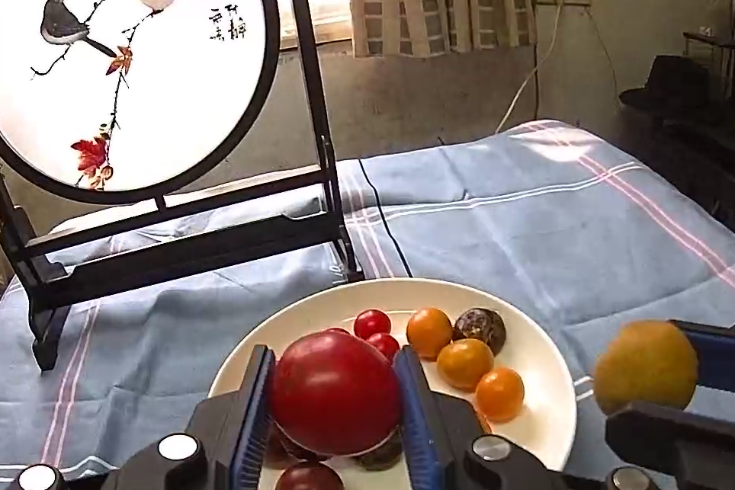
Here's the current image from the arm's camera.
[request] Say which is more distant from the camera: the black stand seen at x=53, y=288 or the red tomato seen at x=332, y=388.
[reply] The black stand.
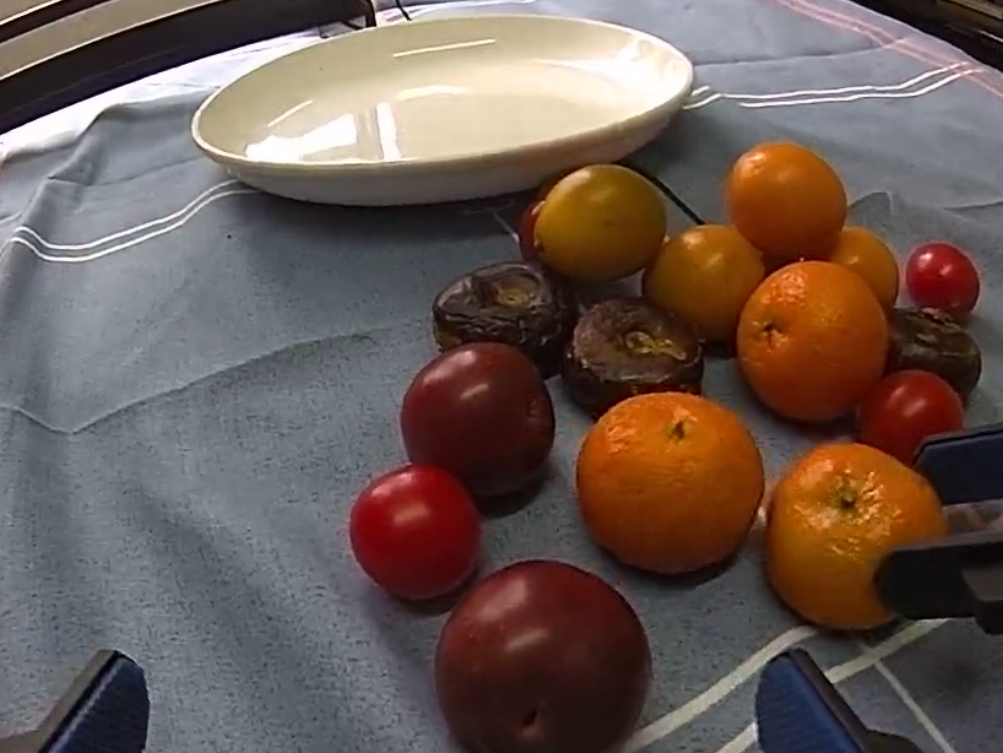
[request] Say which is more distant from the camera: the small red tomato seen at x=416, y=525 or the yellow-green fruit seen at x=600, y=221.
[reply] The yellow-green fruit.
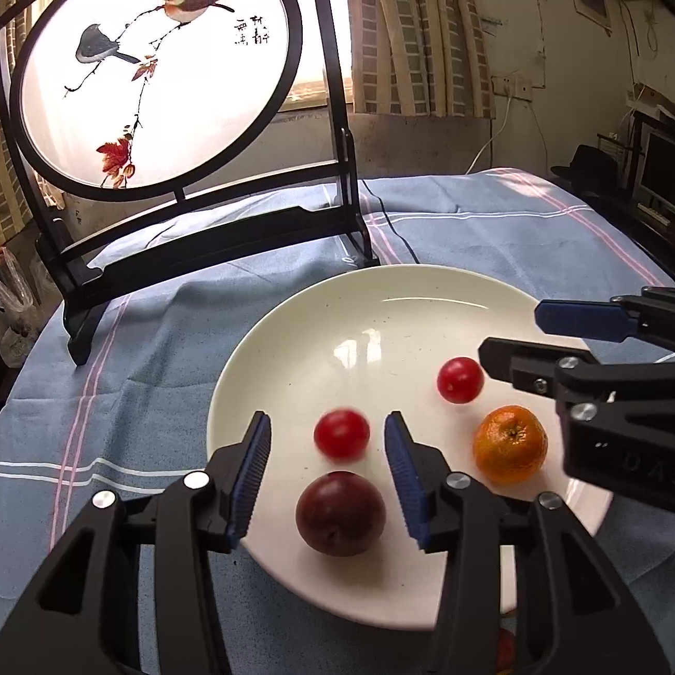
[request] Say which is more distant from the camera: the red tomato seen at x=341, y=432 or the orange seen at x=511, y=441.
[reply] The red tomato.
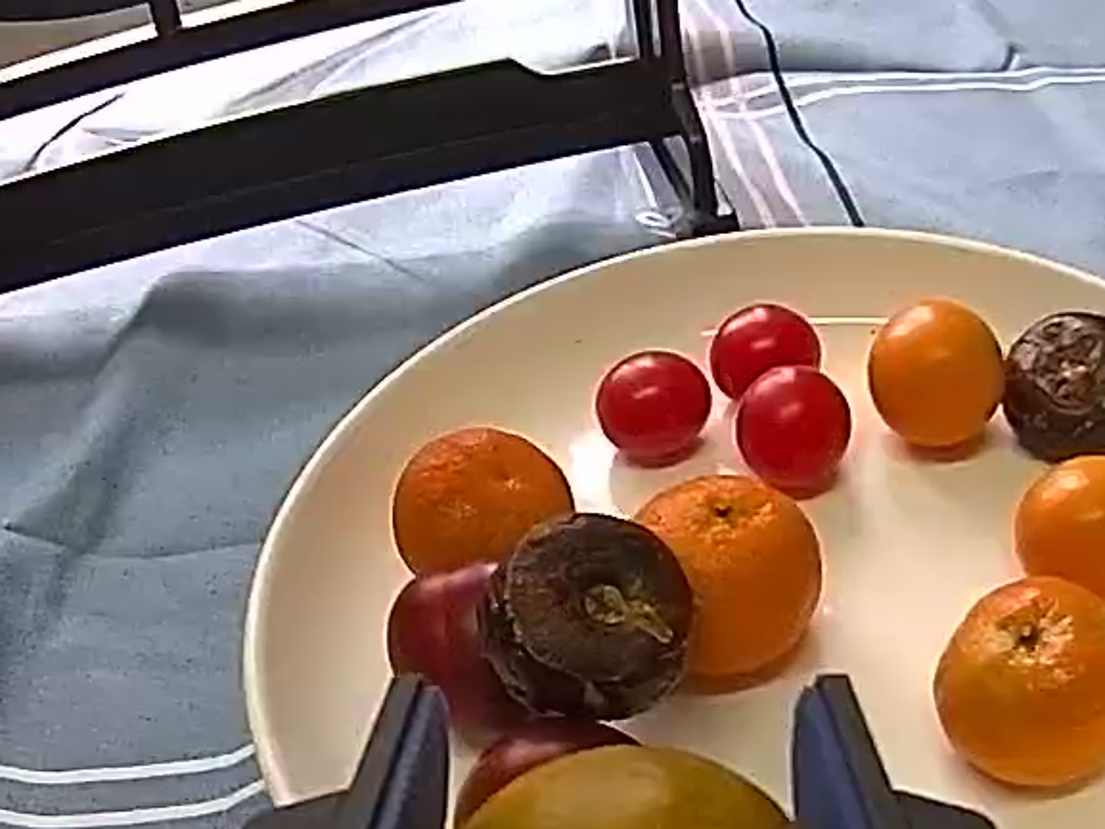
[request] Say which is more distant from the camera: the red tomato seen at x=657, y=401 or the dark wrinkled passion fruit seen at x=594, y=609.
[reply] The red tomato.
